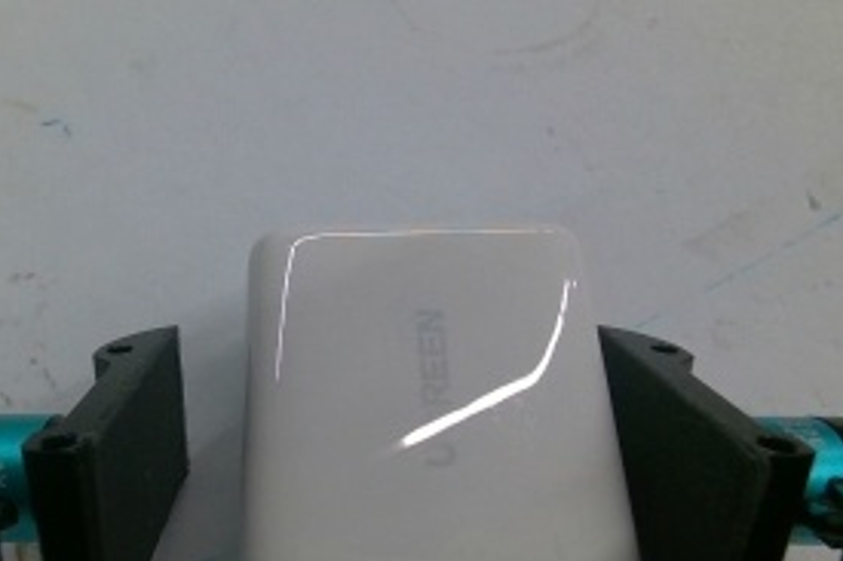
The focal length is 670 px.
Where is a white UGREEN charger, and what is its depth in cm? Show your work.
Pixel: (436, 488)
Opposite edges: (248, 419), (607, 410)
Size in the image = sqrt((607 - 248)**2 + (419 - 410)**2) = 359 px
Physical size ~ 4.0 cm
Depth = focal length * physical size / size in the image = 670 * 4.0 / 359 = 7.5 cm
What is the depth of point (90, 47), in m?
0.143
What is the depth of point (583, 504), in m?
0.071
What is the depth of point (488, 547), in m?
0.069
